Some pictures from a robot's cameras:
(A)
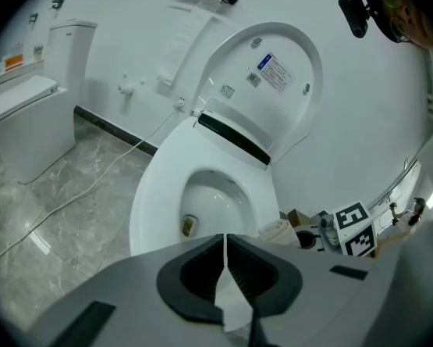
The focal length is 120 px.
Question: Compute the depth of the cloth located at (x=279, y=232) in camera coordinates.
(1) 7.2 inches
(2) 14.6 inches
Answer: (1)

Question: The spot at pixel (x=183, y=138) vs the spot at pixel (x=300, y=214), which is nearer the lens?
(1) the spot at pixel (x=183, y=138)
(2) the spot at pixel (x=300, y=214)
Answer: (1)

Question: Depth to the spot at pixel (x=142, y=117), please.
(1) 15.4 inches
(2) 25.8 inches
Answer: (2)

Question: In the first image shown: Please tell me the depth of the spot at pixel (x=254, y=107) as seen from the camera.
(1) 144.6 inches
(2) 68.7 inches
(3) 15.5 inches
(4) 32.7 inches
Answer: (3)

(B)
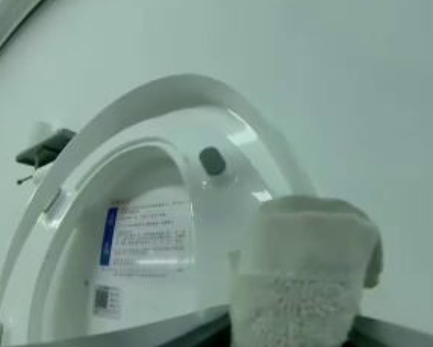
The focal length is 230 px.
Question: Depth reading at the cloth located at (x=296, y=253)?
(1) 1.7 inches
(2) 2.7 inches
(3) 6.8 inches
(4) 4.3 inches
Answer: (2)

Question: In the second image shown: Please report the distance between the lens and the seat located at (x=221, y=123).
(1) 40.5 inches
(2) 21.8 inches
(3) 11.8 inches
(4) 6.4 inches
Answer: (3)

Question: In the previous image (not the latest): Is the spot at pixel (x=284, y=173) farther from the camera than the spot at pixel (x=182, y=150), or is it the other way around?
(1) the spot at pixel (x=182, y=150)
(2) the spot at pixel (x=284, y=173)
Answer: (2)

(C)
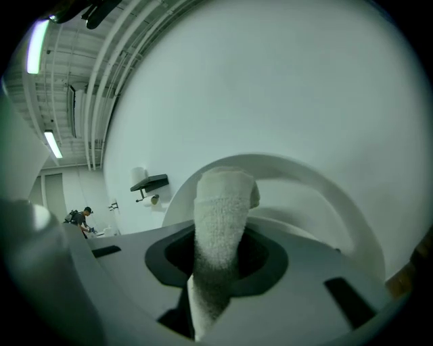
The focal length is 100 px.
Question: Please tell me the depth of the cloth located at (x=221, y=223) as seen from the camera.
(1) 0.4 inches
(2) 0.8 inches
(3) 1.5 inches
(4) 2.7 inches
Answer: (4)

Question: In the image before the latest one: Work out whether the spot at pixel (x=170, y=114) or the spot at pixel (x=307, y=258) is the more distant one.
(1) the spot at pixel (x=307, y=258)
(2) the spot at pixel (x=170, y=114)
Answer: (2)

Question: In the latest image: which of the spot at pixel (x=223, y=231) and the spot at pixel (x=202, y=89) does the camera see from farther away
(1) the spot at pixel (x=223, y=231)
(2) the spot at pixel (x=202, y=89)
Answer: (2)

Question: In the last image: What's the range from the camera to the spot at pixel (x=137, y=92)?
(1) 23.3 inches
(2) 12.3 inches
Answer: (1)

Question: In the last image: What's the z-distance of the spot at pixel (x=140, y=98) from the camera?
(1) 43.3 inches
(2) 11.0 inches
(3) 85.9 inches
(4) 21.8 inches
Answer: (4)

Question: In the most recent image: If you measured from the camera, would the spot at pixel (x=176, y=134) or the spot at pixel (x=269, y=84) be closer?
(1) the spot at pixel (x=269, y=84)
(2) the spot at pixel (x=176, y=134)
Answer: (1)

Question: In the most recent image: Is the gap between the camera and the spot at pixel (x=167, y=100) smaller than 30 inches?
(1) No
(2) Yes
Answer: (2)

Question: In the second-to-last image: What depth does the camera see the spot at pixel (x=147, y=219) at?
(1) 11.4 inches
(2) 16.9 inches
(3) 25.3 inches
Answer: (1)

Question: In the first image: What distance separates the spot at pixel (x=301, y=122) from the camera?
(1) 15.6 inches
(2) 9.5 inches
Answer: (1)

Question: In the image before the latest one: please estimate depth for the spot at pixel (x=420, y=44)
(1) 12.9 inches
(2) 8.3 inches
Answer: (1)

